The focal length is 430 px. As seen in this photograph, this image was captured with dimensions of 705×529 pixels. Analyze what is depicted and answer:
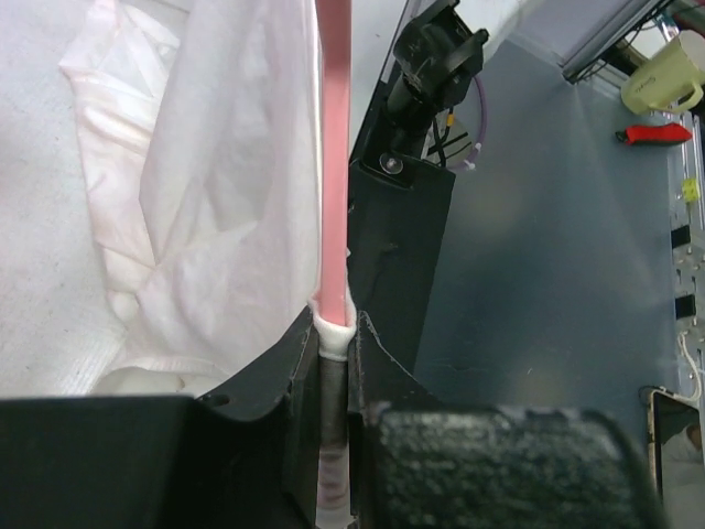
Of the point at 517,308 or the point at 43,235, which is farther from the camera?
the point at 517,308

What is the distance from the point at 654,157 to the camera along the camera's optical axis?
0.71 m

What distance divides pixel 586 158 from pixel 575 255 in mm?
178

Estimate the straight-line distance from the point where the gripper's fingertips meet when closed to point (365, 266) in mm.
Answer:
318

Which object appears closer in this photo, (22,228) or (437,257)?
(22,228)

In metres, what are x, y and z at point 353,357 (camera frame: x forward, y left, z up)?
(0.098, -0.001, -0.020)

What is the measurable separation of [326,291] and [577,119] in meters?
0.71

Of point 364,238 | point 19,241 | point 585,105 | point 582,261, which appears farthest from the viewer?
point 585,105

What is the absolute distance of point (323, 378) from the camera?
0.09 meters

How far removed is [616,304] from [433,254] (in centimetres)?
27.6

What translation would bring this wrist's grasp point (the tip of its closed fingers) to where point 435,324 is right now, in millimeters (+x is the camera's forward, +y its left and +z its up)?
(321, -98, -43)

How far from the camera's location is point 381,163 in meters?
0.51

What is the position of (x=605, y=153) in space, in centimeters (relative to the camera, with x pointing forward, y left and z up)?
(67.4, -40.1, 18.2)

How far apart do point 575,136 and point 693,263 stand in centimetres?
26.2

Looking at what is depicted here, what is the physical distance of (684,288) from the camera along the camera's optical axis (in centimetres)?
62.9

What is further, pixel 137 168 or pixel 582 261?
pixel 582 261

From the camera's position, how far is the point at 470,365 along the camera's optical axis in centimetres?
46.8

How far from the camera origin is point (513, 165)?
59.6 centimetres

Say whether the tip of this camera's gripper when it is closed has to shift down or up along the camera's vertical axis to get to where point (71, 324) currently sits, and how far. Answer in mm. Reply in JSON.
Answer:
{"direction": "down", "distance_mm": 29}

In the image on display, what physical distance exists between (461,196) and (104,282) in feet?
1.33

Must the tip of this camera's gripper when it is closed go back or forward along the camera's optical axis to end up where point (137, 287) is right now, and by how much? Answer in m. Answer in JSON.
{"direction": "forward", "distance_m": 0.209}

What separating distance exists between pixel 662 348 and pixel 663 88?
404mm

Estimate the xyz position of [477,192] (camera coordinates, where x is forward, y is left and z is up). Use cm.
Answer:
(55.7, -16.4, 9.9)

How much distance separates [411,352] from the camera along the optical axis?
1.475 feet

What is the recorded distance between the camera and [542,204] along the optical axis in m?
0.59

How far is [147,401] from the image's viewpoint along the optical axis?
0.112 feet

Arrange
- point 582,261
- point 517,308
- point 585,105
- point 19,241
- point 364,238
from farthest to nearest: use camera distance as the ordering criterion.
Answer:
point 585,105, point 582,261, point 517,308, point 364,238, point 19,241
